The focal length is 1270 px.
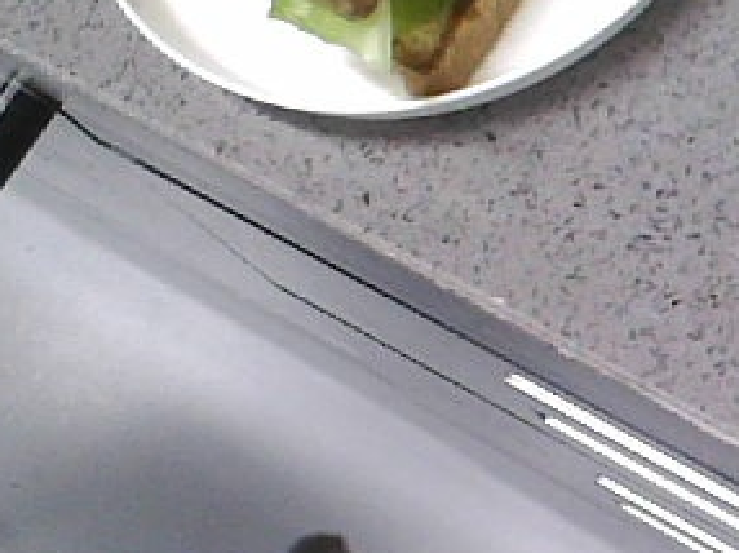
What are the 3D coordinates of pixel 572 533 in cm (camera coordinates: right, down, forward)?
(18.8, 24.0, 117.6)

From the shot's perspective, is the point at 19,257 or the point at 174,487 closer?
the point at 174,487

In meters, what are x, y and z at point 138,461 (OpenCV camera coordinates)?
(-0.230, 0.187, 1.336)

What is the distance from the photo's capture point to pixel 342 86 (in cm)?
32.2

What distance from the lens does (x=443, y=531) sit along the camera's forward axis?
122.2 cm

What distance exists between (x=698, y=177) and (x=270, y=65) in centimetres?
11.3

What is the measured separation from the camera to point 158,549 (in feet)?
4.27

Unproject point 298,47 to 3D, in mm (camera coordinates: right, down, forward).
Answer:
(-18, -59, 332)

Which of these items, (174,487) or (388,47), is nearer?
(388,47)

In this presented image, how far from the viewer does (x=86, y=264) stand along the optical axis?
1435 millimetres

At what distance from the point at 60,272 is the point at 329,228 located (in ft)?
3.81

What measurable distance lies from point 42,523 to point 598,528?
0.56 meters

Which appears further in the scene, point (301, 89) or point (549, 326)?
point (301, 89)

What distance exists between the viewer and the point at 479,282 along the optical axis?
30.4 centimetres

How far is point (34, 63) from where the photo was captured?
0.37m

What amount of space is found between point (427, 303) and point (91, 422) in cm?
108.4

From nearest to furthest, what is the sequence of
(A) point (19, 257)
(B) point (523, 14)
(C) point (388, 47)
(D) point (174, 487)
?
(C) point (388, 47) → (B) point (523, 14) → (D) point (174, 487) → (A) point (19, 257)

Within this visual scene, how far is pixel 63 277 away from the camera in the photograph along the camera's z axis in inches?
56.62

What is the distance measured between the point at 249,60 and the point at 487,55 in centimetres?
6.1

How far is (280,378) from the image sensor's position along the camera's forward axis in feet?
4.33

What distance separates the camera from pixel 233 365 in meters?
1.34

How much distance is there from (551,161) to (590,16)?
37mm

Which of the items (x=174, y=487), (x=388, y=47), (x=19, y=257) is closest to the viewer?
(x=388, y=47)
